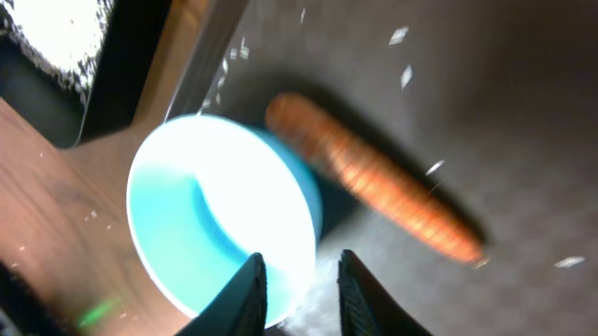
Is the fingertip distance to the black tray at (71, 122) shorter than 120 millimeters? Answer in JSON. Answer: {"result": false}
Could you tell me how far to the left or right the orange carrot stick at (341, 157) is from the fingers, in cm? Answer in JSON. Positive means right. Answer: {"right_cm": 2}
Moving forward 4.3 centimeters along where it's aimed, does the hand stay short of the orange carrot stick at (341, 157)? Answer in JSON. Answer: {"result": true}
